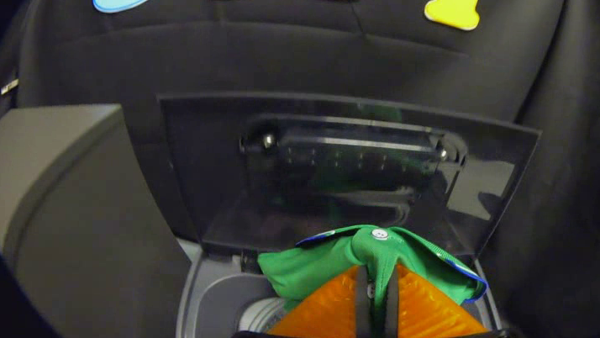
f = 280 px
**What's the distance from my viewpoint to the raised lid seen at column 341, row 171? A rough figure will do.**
270mm

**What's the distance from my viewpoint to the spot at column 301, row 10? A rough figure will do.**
537mm

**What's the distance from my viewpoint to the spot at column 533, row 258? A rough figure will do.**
585mm

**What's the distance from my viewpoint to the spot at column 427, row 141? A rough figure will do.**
236mm

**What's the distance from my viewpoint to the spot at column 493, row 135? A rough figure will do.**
222mm

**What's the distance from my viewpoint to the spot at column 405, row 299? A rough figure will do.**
101mm

